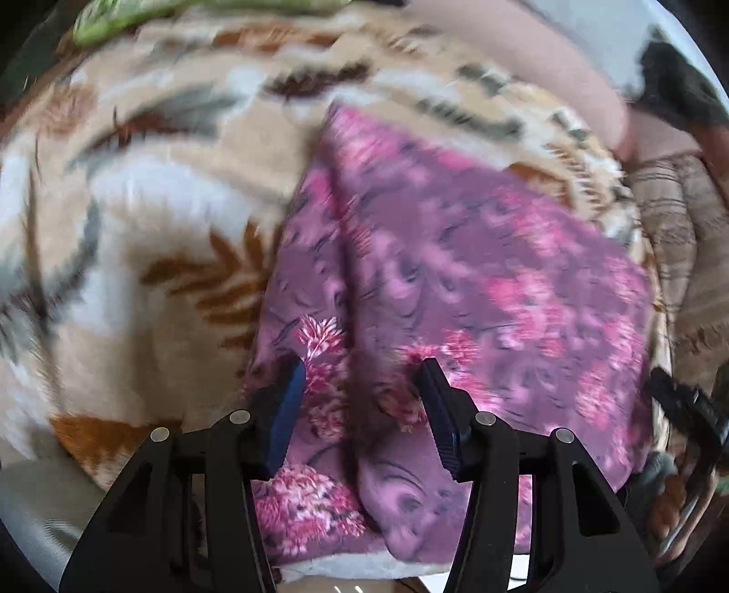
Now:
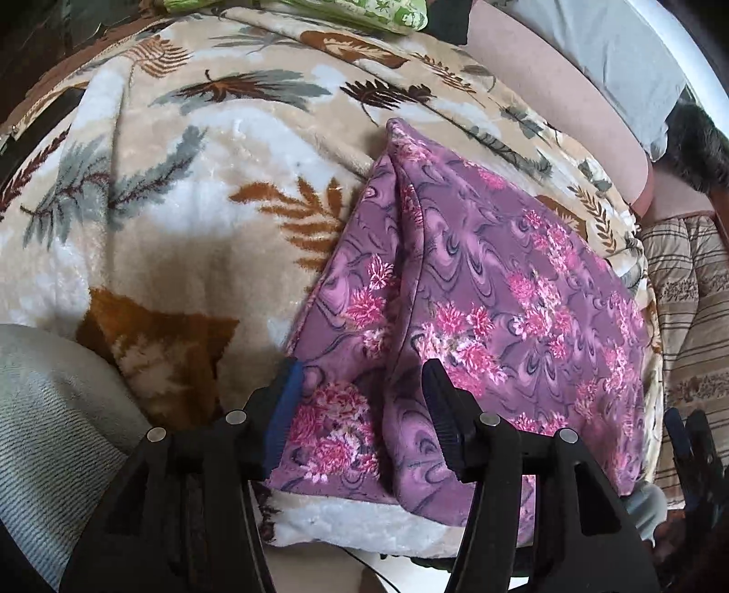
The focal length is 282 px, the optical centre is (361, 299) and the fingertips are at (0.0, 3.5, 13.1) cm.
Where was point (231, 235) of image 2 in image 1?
[150, 329]
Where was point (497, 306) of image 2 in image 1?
[479, 322]
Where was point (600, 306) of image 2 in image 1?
[595, 278]
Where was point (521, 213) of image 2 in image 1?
[493, 194]
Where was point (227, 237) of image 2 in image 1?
[146, 332]
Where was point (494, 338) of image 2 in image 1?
[483, 361]
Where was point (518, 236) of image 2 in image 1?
[493, 226]
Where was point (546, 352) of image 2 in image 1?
[540, 358]
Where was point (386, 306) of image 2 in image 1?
[332, 372]
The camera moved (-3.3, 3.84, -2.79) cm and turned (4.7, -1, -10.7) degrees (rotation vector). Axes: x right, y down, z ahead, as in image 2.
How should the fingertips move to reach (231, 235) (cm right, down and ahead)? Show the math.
In image 1: (150, 329)
Lens distortion: too large to triangulate
Estimated depth ≈ 13.8 cm
Right of the camera ≈ -7.0 cm
Down from the camera ≈ -3.4 cm
From the fingertips = (right, down, depth) - fingertips = (-7.0, -3.4, 13.8) - (0.0, 3.5, 13.1) = (-7.0, -6.9, 0.7) cm
Is that point where the fingertips would close? no
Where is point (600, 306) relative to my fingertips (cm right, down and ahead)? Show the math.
In image 1: (595, 278)
Lens distortion: too large to triangulate
Estimated depth ≈ 20.5 cm
Right of the camera ≈ 24.0 cm
Down from the camera ≈ 0.7 cm
From the fingertips = (right, down, depth) - fingertips = (24.0, 0.7, 20.5) - (0.0, 3.5, 13.1) = (24.0, -2.8, 7.4) cm
Is that point where the fingertips would close? no
